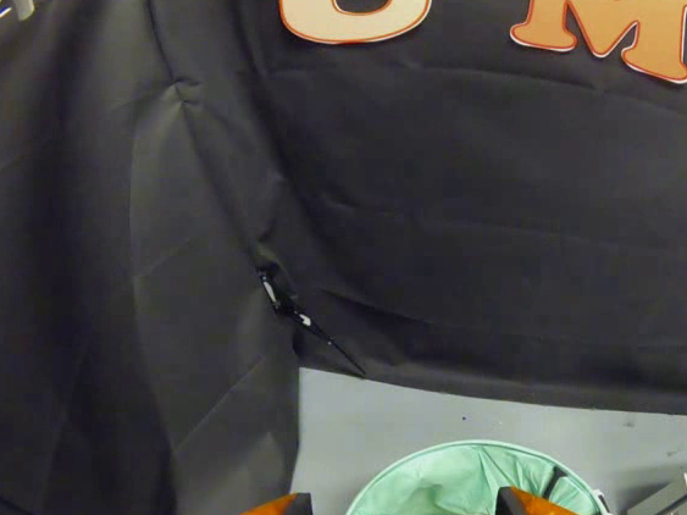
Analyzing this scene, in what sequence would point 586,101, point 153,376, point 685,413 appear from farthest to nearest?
point 685,413
point 153,376
point 586,101

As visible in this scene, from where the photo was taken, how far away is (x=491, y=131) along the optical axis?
2.291ft

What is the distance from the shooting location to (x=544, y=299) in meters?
0.882

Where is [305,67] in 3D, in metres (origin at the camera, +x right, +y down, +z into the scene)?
(-0.097, -0.471, 0.752)

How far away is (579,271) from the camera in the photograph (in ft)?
2.656

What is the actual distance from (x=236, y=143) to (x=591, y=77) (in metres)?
0.791

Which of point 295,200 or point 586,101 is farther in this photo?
point 295,200

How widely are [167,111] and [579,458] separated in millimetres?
1541

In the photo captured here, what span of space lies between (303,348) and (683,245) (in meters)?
1.187

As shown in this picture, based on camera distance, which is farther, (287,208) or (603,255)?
(287,208)

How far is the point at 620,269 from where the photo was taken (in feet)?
2.540

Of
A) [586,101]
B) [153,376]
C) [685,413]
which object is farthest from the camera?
[685,413]

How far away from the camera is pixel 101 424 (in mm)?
591

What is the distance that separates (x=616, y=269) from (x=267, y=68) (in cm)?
97.6

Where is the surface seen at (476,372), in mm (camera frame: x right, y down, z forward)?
(414, 403, 1114)

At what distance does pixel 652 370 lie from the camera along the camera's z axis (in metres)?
0.923

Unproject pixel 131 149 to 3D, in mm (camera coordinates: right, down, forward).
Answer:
(-438, -270, 690)

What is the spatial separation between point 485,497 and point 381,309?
650 mm

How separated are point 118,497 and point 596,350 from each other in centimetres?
131.1

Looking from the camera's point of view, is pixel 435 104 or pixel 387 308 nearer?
pixel 435 104

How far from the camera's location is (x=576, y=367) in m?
0.991

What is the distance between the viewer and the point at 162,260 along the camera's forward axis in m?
0.784

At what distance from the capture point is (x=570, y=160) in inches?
26.58
